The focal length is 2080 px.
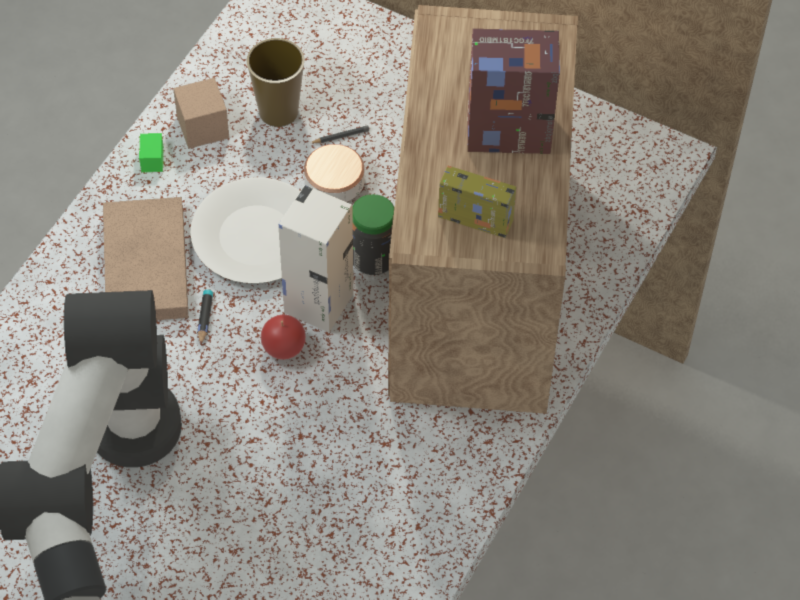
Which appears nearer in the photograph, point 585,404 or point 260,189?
point 260,189

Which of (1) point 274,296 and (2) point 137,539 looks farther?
(1) point 274,296

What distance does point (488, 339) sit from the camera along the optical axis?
8.523ft

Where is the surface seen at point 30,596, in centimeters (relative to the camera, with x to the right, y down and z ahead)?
(-45.8, 36.8, 258.5)

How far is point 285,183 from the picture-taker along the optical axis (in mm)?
2918

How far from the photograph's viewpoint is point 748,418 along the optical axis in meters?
3.515

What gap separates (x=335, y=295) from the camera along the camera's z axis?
2759 millimetres

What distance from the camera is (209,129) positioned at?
2950 mm

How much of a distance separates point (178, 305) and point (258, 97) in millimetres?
346

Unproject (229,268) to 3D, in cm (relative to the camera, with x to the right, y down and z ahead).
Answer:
(-23.3, -4.3, 284.4)

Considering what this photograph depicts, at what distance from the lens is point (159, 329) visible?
2803 mm

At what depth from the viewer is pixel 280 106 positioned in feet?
9.669

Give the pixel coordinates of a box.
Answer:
[316, 258]

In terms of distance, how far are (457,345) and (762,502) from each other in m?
1.005

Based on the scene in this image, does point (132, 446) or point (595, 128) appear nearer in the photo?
point (132, 446)

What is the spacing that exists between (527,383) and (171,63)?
1491mm

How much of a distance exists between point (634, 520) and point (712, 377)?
1.026 feet

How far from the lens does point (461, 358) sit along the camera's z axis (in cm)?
264.0
